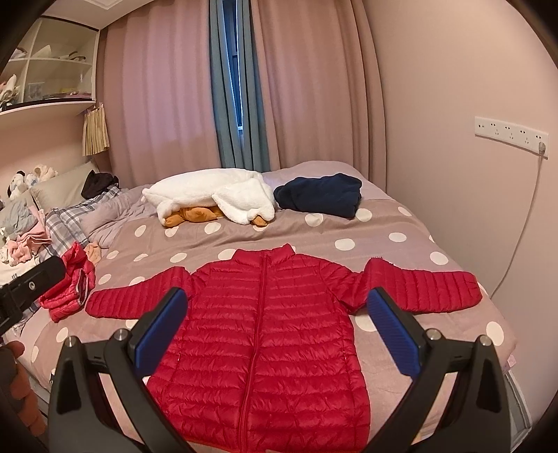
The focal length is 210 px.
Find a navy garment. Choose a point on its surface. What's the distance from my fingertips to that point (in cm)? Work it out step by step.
Where the fingertips would meet: at (281, 287), depth: about 12.9 cm
Navy garment: at (334, 195), depth: about 78.7 cm
Forward = object depth - fingertip depth = 78.7 - 12.9 = 65.8 cm
Right of the fingertips: about 20.6 cm
Down from the fingertips: about -16.1 cm
Straight-line distance = sqrt(forward^2 + right^2 + down^2) = sqrt(65.8^2 + 20.6^2 + (-16.1)^2) = 70.8 cm
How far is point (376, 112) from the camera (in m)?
1.290
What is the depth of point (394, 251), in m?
0.610
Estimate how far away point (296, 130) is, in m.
1.381
